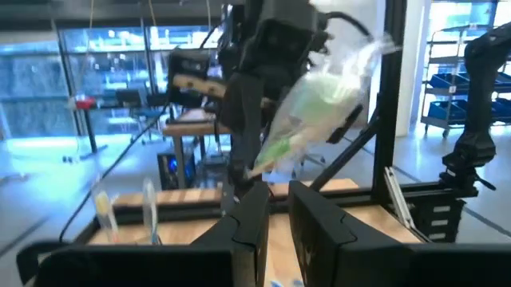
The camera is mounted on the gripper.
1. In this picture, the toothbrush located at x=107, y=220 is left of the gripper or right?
Should be left.
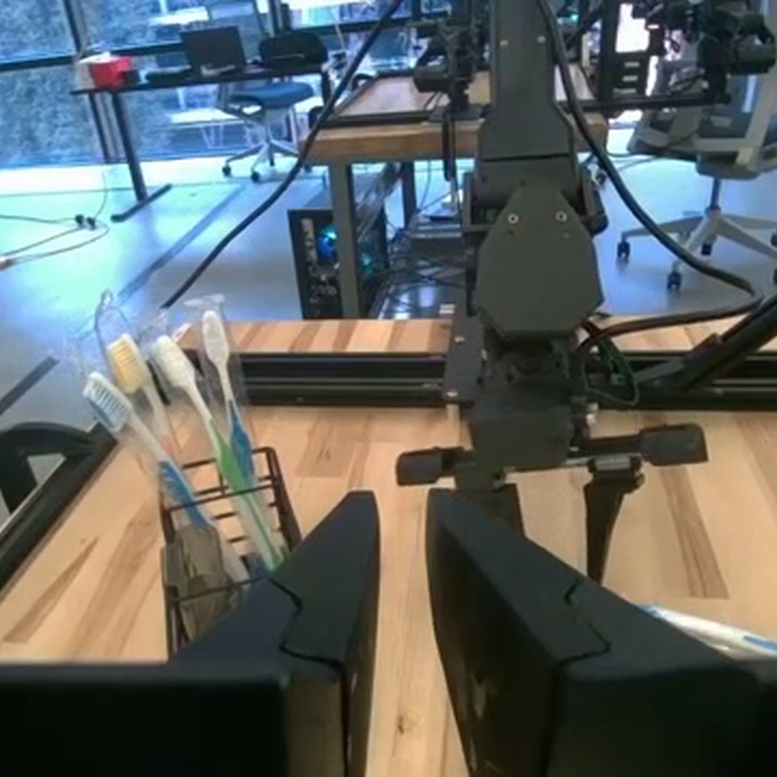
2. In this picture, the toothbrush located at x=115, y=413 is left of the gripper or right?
Should be left.
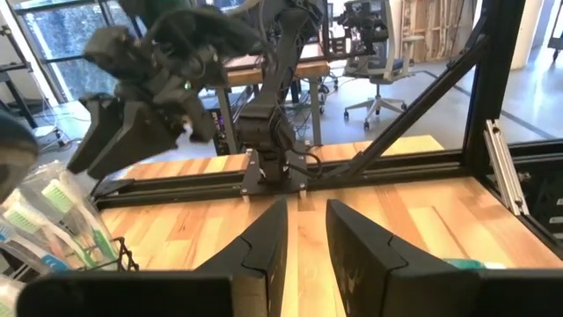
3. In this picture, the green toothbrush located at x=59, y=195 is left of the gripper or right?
Should be left.
